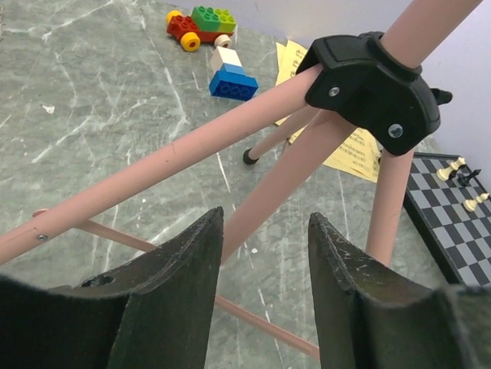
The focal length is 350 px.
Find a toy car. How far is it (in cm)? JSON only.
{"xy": [206, 27], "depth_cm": 53.3}
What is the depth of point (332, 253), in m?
0.10
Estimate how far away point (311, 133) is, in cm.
18.1
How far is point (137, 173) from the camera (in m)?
0.15
